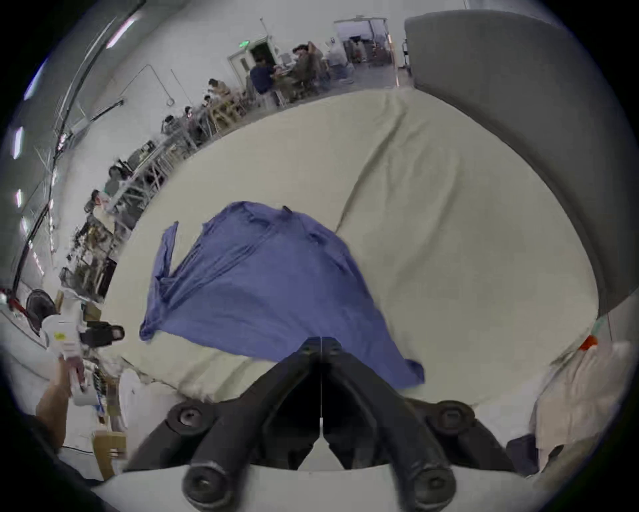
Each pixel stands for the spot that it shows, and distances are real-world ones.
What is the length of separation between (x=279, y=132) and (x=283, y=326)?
0.842 m

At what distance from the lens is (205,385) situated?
0.256 meters

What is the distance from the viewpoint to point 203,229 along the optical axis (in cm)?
49.4

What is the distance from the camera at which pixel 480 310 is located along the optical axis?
20.9cm

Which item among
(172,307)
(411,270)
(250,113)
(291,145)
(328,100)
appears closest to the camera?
(411,270)

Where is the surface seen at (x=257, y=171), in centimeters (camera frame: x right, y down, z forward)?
(-20.9, -28.3, 57.3)

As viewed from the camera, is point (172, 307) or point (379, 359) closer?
point (379, 359)

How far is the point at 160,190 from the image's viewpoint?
1.007 meters

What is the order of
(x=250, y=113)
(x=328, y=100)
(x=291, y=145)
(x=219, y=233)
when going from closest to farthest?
1. (x=219, y=233)
2. (x=291, y=145)
3. (x=328, y=100)
4. (x=250, y=113)

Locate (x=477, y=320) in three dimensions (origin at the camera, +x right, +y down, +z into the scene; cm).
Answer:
(23.3, 9.5, 20.4)

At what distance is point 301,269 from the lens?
1.068 ft

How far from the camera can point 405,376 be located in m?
0.200

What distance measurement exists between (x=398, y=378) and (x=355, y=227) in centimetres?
26.0

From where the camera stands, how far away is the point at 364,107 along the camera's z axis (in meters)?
0.679

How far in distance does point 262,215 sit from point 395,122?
567 mm

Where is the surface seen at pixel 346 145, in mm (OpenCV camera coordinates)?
(83, -334, 507)

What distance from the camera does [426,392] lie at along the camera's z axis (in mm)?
183

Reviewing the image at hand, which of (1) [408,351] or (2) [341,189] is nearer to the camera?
(1) [408,351]

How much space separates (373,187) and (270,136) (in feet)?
2.145

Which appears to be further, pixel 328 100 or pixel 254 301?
pixel 328 100

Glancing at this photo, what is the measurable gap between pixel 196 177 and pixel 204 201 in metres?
0.357

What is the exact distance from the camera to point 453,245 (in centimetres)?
27.1

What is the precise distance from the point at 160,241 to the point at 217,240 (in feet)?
1.281
